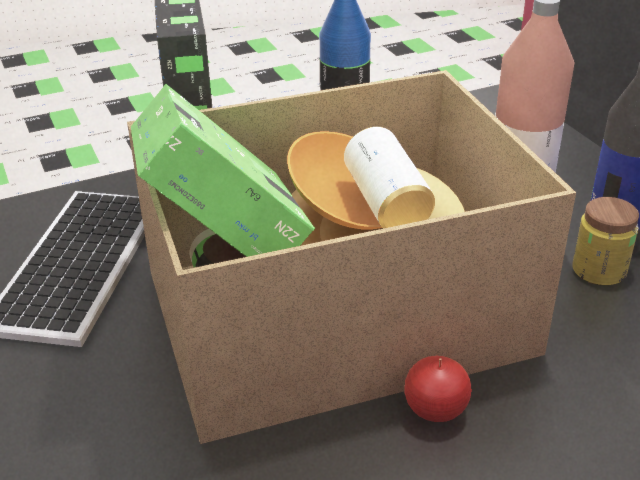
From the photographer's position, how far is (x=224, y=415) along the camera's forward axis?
2.883 feet

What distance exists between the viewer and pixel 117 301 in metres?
1.077

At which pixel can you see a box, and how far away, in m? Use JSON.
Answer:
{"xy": [215, 177], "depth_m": 0.807}

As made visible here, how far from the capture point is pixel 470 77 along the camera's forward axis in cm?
305.0

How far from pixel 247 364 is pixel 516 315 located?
29.9 centimetres

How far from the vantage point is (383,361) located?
0.910 meters

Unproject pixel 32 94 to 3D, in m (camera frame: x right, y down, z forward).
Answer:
(-0.986, -0.499, 2.980)

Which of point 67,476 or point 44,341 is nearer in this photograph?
point 67,476

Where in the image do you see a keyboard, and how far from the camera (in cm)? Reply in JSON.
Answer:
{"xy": [72, 270], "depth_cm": 110.1}

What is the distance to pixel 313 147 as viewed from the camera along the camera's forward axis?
1.033m

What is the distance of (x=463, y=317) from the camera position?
91.2cm

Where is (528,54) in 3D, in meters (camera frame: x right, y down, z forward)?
(0.252, -0.224, 1.052)

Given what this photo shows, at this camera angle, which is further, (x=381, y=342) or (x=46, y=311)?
(x=46, y=311)

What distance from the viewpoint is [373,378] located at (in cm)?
92.0

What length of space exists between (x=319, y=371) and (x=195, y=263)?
25.1 centimetres

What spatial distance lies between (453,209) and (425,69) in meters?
2.189

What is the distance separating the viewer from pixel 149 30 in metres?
3.392

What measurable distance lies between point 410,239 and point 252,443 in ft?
0.880

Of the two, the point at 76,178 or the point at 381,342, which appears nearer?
the point at 381,342
